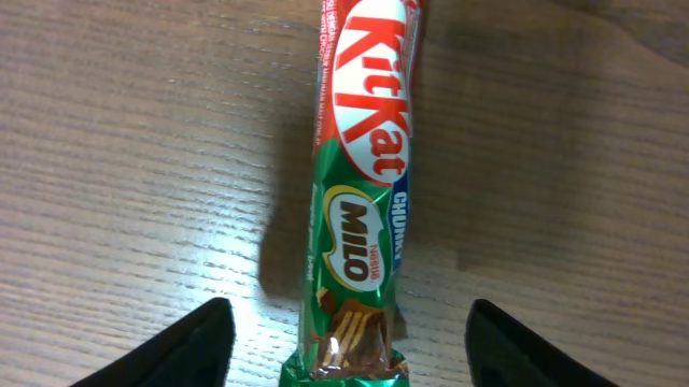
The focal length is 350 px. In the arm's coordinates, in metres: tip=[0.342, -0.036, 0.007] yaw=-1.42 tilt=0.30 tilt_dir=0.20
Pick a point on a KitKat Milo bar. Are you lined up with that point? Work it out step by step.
KitKat Milo bar: at (346, 356)
Going straight down, the gripper lands at: (343, 317)
Offset right in the picture ≈ 0.002 m
Offset up in the picture ≈ -0.009 m
Picture right, in the arm's axes = (cos(yaw), sin(yaw)) = (cos(-1.42), sin(-1.42)) = (0.150, -0.989)
Picture up, in the arm's axes = (-sin(yaw), cos(yaw)) = (0.989, 0.150)
Move = offset right * picture right + offset up * picture up = 0.002 * (0.150, -0.989) + (-0.009) * (0.989, 0.150) = (-0.009, -0.003) m
Target = tip + move = (0.342, -0.036) + (-0.009, -0.003) = (0.333, -0.039) m
Length of the move = sqrt((-0.009)^2 + (-0.003)^2) = 0.009 m
Lined up (within 0.02 m)? 0.009 < 0.02, so yes
